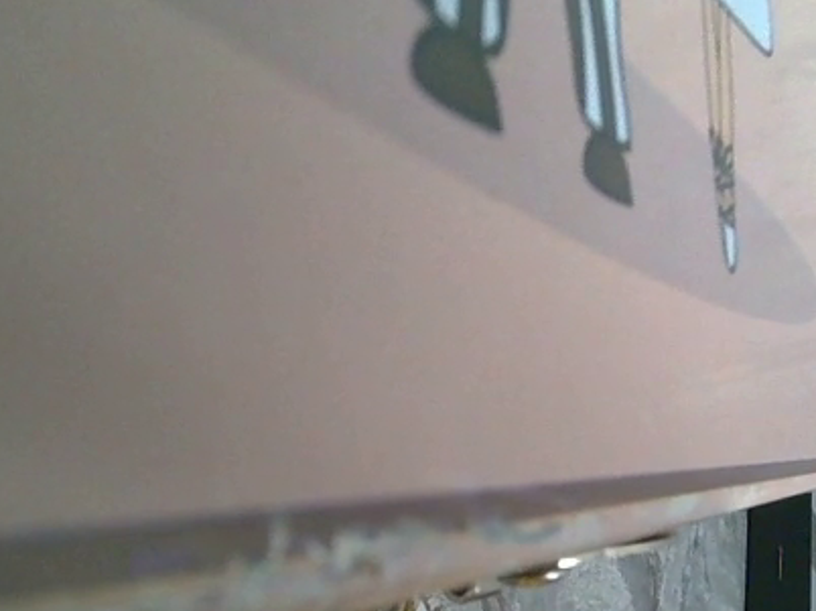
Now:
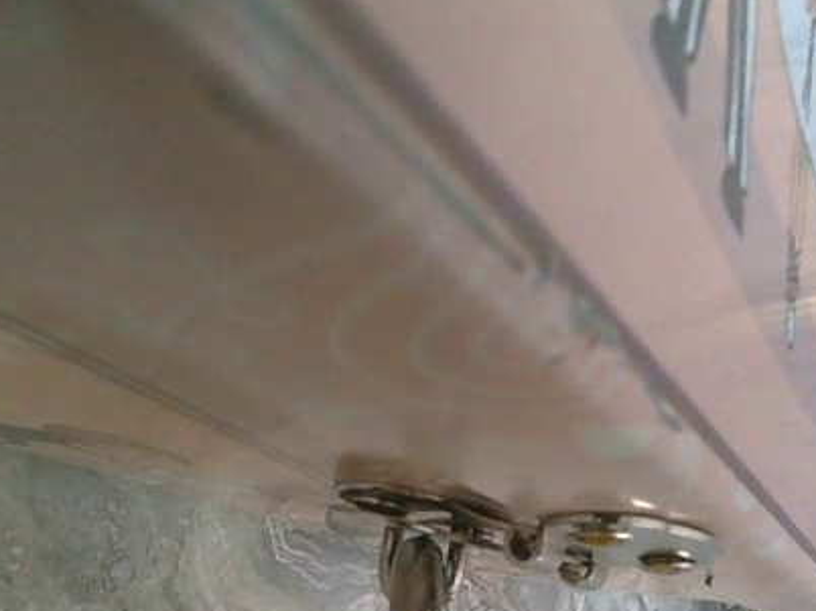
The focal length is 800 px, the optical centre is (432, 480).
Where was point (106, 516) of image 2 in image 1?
out of view
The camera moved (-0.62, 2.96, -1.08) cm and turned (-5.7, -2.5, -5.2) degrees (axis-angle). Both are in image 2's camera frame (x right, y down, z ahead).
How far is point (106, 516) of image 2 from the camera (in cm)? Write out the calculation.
Match in image 1: out of view, so can't triangulate
Depth by eye ≈ 12.4 cm
